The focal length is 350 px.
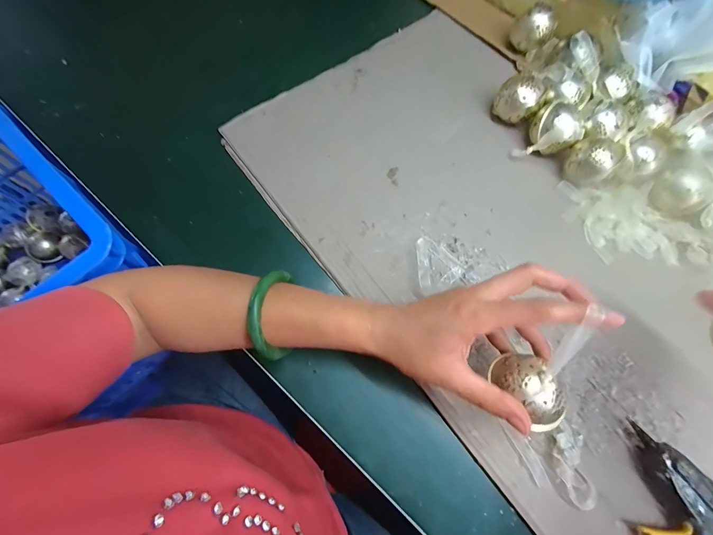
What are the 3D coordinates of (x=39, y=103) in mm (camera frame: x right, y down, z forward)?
(-381, -197, 416)

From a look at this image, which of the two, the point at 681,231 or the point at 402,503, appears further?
the point at 681,231

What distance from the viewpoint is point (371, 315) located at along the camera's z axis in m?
0.283

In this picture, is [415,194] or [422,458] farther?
[415,194]

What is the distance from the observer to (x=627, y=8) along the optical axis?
1.415 ft

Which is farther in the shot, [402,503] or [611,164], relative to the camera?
[611,164]

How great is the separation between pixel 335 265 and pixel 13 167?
65.9cm

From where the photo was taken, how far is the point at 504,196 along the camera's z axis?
16.18 inches

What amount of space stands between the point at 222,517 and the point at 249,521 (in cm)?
2.4

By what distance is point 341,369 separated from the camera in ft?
1.158

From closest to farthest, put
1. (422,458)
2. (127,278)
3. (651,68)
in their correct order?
(127,278)
(422,458)
(651,68)

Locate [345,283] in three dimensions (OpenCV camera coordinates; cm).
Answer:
(-1.2, 1.7, 36.5)

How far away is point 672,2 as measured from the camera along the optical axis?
406 mm

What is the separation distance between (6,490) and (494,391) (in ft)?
0.927

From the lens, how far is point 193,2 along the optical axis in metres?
0.644

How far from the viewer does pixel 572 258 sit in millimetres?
387

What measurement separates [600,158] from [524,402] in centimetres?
28.7

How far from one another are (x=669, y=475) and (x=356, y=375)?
28.6 cm

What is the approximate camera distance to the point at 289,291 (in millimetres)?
312

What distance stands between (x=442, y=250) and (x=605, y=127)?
242 mm

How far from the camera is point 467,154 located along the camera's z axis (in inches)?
16.75

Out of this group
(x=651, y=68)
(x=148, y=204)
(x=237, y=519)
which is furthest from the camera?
(x=148, y=204)

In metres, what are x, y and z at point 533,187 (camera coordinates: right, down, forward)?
(0.213, -0.096, 0.416)
